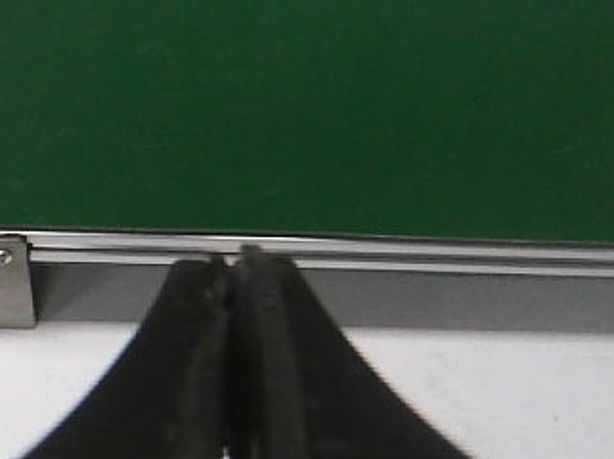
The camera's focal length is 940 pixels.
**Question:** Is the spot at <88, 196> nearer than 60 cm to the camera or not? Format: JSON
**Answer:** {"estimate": true}

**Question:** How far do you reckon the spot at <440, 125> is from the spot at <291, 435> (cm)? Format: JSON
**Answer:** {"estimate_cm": 29.5}

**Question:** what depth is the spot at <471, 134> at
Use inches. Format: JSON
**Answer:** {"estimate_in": 14.4}

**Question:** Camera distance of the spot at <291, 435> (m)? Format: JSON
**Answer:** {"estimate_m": 0.082}

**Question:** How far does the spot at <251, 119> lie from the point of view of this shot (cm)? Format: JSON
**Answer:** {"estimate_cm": 35.3}

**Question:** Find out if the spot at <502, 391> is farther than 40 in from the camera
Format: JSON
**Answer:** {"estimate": false}

